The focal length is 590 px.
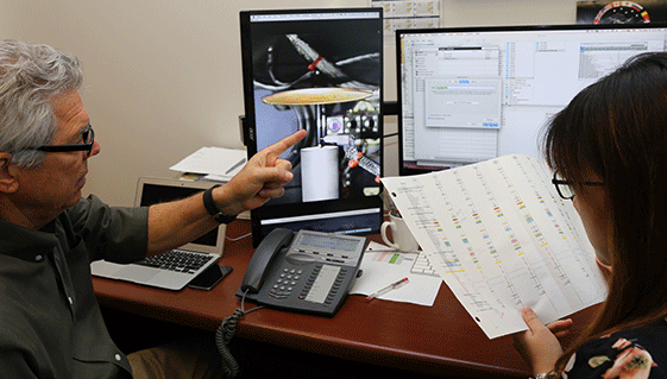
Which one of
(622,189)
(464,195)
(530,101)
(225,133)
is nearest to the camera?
(622,189)

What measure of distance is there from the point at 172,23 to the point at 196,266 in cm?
96

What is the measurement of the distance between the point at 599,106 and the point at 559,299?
41cm

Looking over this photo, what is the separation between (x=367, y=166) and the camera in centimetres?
153

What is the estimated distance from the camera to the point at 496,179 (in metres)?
1.13

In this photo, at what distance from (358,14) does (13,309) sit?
0.98m

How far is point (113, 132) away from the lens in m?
2.19

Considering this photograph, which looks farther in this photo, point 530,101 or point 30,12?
point 30,12

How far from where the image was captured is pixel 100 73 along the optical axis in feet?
6.99

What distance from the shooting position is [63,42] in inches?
84.7

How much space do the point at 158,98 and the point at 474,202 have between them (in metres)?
1.35

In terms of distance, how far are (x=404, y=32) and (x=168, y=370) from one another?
0.99 metres

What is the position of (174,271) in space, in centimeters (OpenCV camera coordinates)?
(-37, 19, 138)

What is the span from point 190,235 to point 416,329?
0.56m

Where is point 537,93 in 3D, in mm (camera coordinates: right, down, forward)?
(472, -223, 1395)

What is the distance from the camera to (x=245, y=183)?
1.27m

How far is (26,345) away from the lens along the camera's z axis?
34.8 inches

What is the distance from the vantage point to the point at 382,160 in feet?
5.03

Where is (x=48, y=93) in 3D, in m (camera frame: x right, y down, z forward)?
(-0.48, -0.16, 0.97)

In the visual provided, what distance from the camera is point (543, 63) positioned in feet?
4.50

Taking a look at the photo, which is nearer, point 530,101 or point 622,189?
point 622,189

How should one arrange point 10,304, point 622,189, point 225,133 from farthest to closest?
point 225,133 > point 10,304 > point 622,189

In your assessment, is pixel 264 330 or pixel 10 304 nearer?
pixel 10 304
